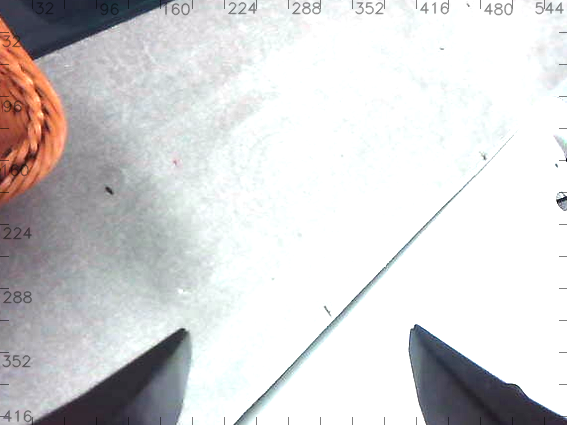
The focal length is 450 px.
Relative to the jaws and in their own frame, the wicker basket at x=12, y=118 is 131 millimeters to the left, 47 millimeters up and 103 millimeters forward.
